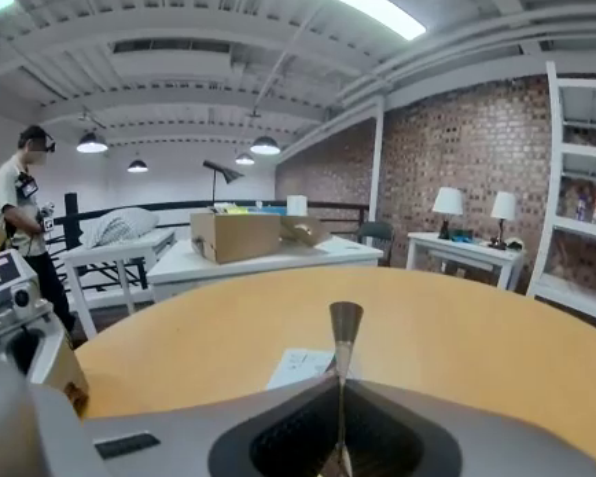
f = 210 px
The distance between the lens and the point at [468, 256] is 39.9 in.
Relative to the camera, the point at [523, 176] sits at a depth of 40.5 in.
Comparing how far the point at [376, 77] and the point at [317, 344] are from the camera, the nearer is the point at [317, 344].
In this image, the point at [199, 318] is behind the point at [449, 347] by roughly 4.2 in.
